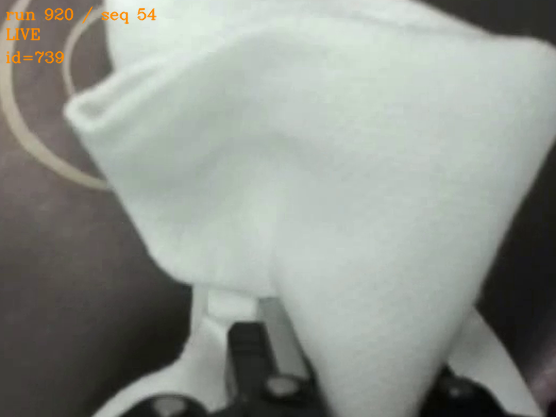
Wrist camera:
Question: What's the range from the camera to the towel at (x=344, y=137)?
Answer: 5.2 in

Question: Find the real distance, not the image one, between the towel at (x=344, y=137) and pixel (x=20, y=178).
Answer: 3.5 in

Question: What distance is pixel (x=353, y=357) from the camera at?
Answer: 5.2 in

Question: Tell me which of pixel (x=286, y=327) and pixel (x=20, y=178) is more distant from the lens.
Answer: pixel (x=20, y=178)

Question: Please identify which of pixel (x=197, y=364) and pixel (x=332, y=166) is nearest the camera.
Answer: pixel (x=332, y=166)

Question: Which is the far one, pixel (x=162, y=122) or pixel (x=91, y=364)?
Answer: pixel (x=91, y=364)

